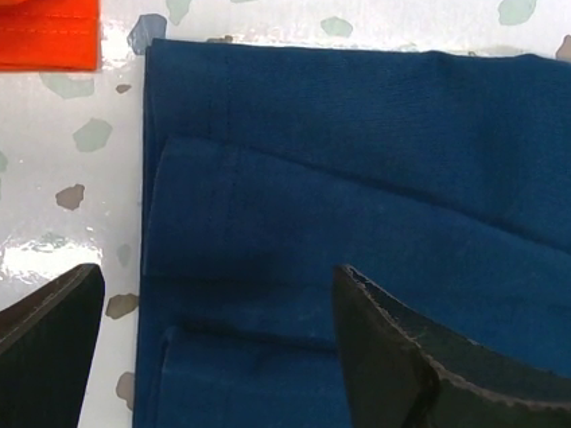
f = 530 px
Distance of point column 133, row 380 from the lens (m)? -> 0.199 meters, roughly.
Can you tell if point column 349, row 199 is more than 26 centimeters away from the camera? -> No.
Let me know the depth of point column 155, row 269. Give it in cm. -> Roughly 18.8 centimeters from the viewpoint.
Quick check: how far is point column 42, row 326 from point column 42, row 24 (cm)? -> Estimated: 11.3 centimeters.
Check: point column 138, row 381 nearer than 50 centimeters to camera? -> Yes.
